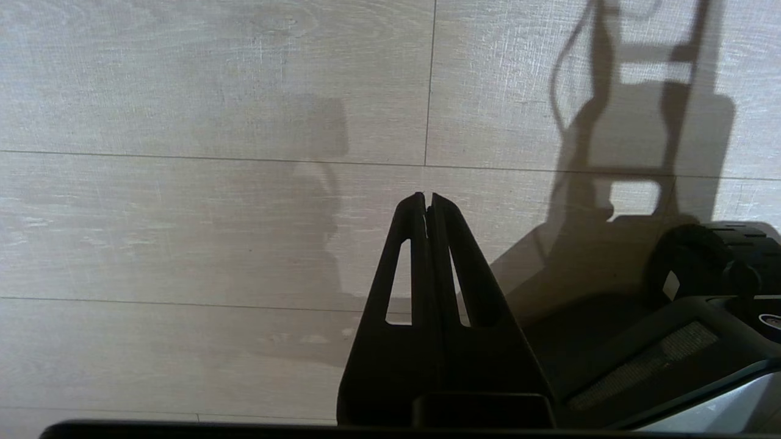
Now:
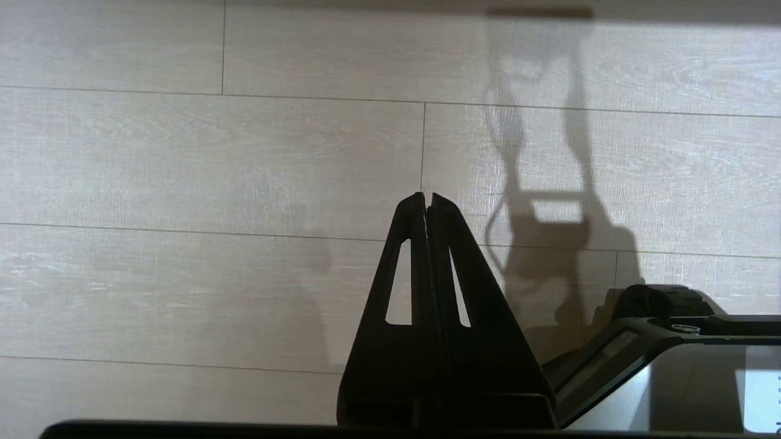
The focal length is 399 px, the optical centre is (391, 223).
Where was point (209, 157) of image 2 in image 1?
[133, 51]
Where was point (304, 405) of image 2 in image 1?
[298, 340]
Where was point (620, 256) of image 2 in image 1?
[678, 182]
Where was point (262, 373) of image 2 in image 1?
[248, 311]
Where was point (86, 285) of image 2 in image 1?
[21, 220]
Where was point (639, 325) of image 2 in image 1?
[718, 319]
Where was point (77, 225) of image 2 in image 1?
out of view
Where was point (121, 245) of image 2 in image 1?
[49, 173]
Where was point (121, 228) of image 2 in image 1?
[41, 151]
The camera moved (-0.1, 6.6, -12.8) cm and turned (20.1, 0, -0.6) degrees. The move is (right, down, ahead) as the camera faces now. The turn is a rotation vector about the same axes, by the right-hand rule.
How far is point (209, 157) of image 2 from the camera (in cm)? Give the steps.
Same point in image 1: (133, 51)
Lens distortion: small
With the camera's turn undone = (133, 51) rotated by (-20.1, 0, 0.6) degrees = (155, 198)
Shift in x = 155 − 209 = -54 px
Pixels from centre = 155 − 391 = -236 px
Depth = (focal length × move right − pixels from centre × move ahead) / shift = (399 × (-0.1) − (-236) × (-12.8)) / (-54) = (-39.9 − 3020.8) / (-54) = -3060.7 / (-54) = 56.7 cm
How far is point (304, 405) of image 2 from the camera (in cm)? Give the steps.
Same point in image 1: (298, 340)
Lens distortion: small
With the camera's turn undone = (298, 340) rotated by (-20.1, 0, 0.6) degrees = (278, 516)
Shift in y = 516 − 405 = 111 px
Pixels from centre = 516 − 223 = 293 px
Depth = (focal length × move down − pixels from centre × move ahead) / shift = (399 × 6.6 − 293 × (-12.8)) / 111 = (2633.4 − (-3750.4)) / 111 = 6383.8 / 111 = 57.5 cm
